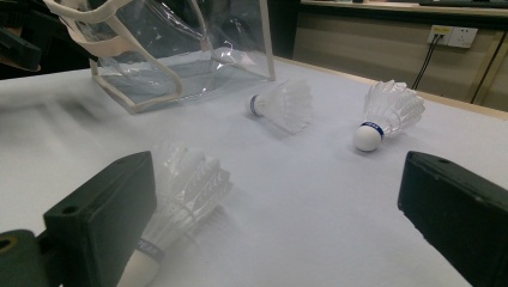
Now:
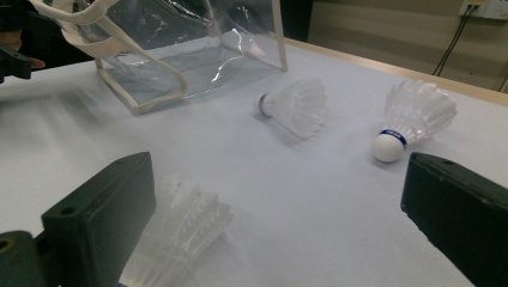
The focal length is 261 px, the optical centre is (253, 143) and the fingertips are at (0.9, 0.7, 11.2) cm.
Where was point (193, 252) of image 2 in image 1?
[197, 213]
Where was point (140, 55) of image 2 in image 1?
[143, 56]
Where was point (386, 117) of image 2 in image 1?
[365, 113]
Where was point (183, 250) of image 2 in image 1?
[188, 209]
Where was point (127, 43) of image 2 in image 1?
[132, 42]
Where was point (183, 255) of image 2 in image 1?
[188, 213]
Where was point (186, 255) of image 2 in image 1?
[190, 214]
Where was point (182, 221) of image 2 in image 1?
[188, 182]
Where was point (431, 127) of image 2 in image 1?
[404, 120]
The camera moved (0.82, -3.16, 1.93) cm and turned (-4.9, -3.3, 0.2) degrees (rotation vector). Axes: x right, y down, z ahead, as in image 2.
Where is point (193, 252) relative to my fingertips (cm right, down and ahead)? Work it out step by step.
Same point in image 1: (197, 213)
Lens distortion: small
With the camera's turn undone = (197, 213) rotated by (4.9, 3.3, -0.2) degrees = (214, 189)
Disparity in y = 189 - 252 = -63 px
Pixels from centre = 189 - 143 = 46 px
Depth = (focal length × move down - pixels from centre × move ahead) / disparity = (261 × (-3.16) - 46 × 1.93) / (-63) = (-824.76 - 88.78) / (-63) = -913.54 / (-63) = 14.5 cm
Right of the camera ≈ -3.4 cm
Down from the camera ≈ 6.2 cm
From the fingertips = (right, down, depth) - fingertips = (-3.4, 6.2, 14.5) - (0.9, 0.7, 11.2) = (-4.3, 5.5, 3.3) cm
If I closed now, would that point be between the fingertips? no
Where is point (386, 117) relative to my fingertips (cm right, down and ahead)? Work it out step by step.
Same point in image 1: (365, 113)
Lens distortion: small
With the camera's turn undone = (365, 113) rotated by (4.9, 3.3, -0.2) degrees = (385, 89)
Disparity in y = 89 - 117 = -28 px
Pixels from centre = 89 - 143 = -54 px
Depth = (focal length × move down - pixels from centre × move ahead) / disparity = (261 × (-3.16) - (-54) × 1.93) / (-28) = (-824.76 - (-104.22)) / (-28) = -720.54 / (-28) = 25.7 cm
Right of the camera = (x - centre x) × depth / focal length = (386 - 253) × 25.7 / 261 = 13.1 cm
Down from the camera = (y - centre y) × depth / focal length = (117 - 143) × 25.7 / 261 = -2.6 cm
From the fingertips = (right, down, depth) - fingertips = (13.1, -2.6, 25.7) - (0.9, 0.7, 11.2) = (12.2, -3.3, 14.5) cm
If I closed now, would that point be between the fingertips? no
